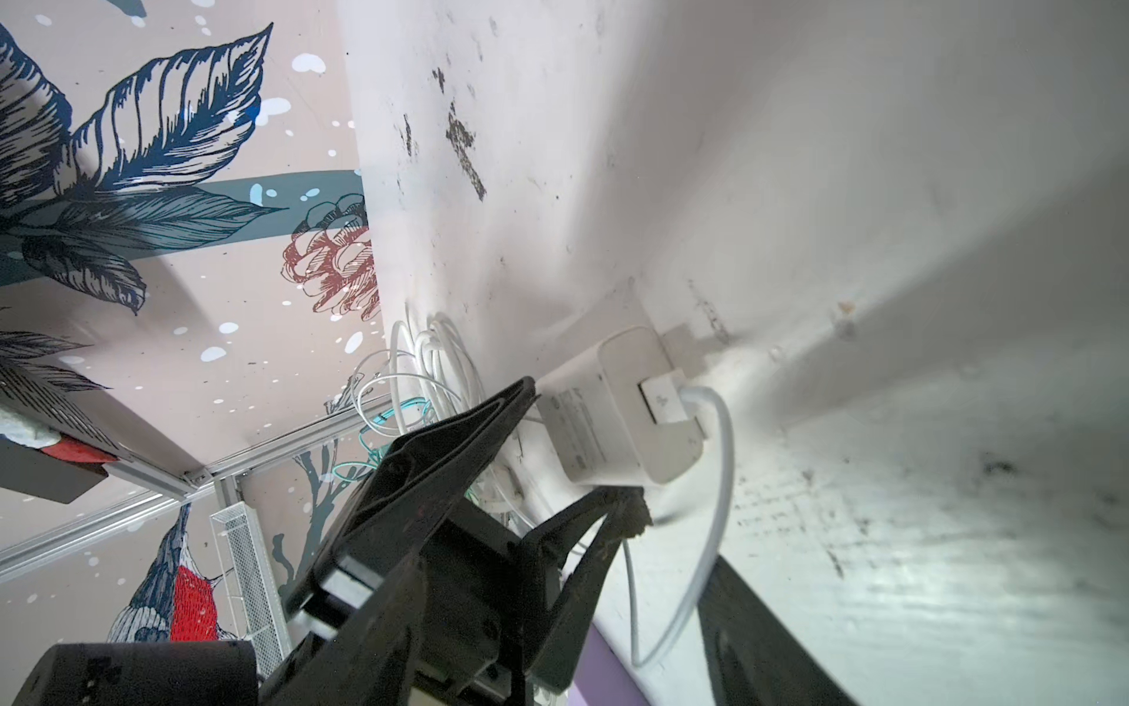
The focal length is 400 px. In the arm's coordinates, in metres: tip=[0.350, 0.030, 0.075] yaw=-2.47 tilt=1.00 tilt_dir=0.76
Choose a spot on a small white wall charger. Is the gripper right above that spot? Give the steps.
Small white wall charger: pixel (625, 435)
Spot straight below the gripper: (724, 459)
Offset right in the image ≈ -0.020 m
Offset up in the image ≈ 0.007 m
Image right, in the arm's axes = (cos(yaw), sin(yaw)) = (cos(-2.47), sin(-2.47)) = (-0.783, -0.622)
Image up, in the arm's axes = (-sin(yaw), cos(yaw)) = (0.622, -0.783)
Move = offset right · image right + offset up · image up = -0.020 · (-0.783, -0.622) + 0.007 · (0.622, -0.783) = (0.020, 0.007) m
Goal = tip + move = (0.350, 0.030) + (0.020, 0.007) = (0.370, 0.037) m
Distance to move = √(0.020² + 0.007²) = 0.021 m
Lined up (within 0.02 m)? 0.021 ≥ 0.02, so no
